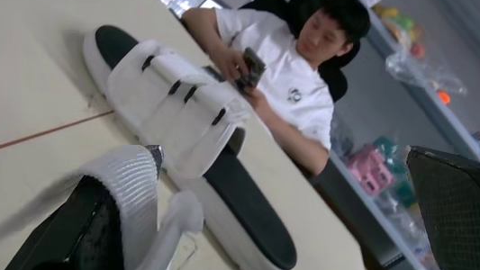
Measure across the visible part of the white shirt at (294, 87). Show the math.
Physical span ≈ 51.3 cm
Endpoints: (238, 10), (330, 136)
Span in the image = sqrt((330 - 238)^2 + (136 - 10)^2) = 156 px
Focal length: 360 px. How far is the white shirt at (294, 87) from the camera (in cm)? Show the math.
Distance from the camera = focal length * physical span / span in the image = 360 * 51.3 / 156 = 118.4 cm
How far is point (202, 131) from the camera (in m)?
0.263
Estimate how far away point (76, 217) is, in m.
0.063
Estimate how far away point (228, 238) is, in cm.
27.3
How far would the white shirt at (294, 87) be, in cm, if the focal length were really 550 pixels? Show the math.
Distance from the camera = focal length * physical span / span in the image = 550 * 51.3 / 156 = 180.9 cm
